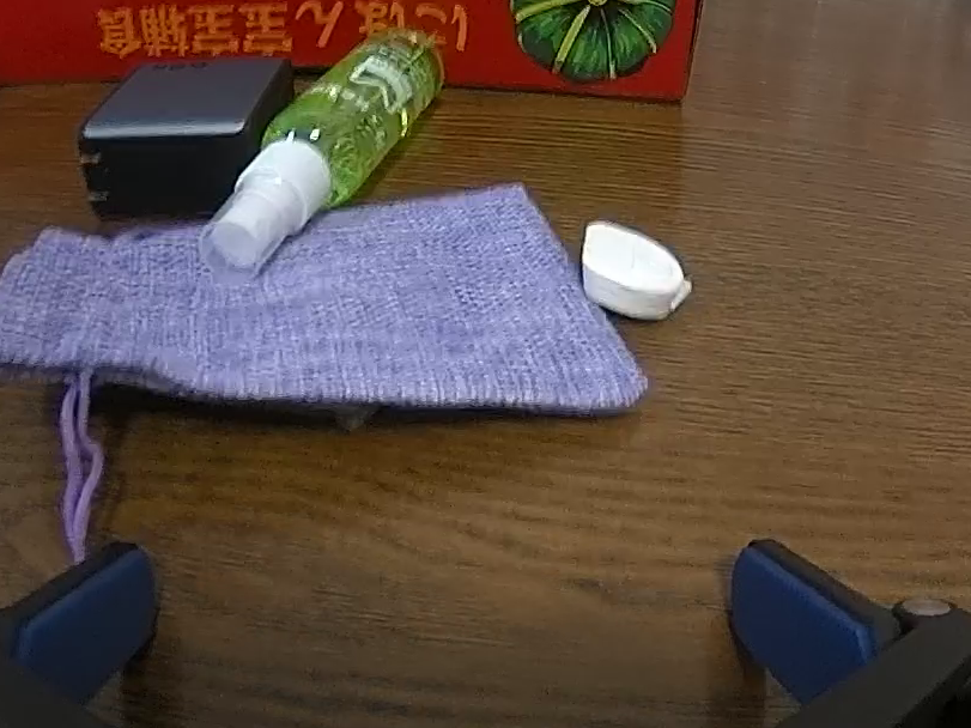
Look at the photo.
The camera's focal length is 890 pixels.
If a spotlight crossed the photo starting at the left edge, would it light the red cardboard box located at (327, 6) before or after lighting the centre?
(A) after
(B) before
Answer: (B) before
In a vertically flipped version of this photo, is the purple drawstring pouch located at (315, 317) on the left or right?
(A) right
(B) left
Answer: (B) left
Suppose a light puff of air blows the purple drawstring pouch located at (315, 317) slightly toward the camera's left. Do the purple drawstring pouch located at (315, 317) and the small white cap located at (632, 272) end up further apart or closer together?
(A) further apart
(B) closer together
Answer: (A) further apart
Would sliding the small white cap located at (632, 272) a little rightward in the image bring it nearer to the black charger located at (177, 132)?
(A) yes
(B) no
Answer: (B) no
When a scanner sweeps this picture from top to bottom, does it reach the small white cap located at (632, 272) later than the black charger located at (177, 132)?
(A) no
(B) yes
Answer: (B) yes
